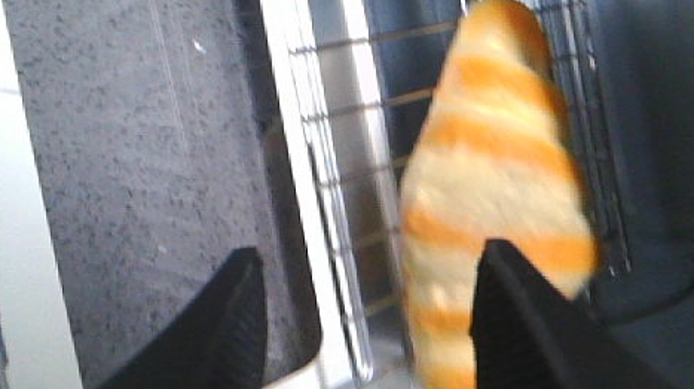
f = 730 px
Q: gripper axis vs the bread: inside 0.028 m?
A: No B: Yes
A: A
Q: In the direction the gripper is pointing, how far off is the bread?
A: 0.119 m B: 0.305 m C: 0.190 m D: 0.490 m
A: A
